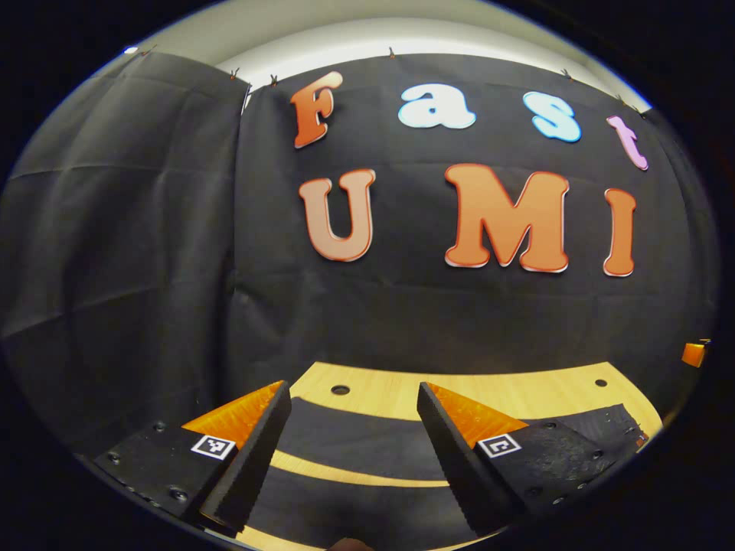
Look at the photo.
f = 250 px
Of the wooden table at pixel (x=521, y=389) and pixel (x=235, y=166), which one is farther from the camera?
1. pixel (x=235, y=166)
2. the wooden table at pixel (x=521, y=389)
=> 1. pixel (x=235, y=166)
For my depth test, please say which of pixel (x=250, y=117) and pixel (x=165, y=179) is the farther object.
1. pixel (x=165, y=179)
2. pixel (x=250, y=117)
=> 2. pixel (x=250, y=117)
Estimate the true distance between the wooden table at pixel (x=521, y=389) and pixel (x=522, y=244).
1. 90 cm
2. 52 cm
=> 2. 52 cm
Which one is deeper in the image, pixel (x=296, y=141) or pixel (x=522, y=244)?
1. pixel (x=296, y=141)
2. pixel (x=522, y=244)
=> 1. pixel (x=296, y=141)
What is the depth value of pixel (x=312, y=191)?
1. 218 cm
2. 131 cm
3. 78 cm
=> 3. 78 cm
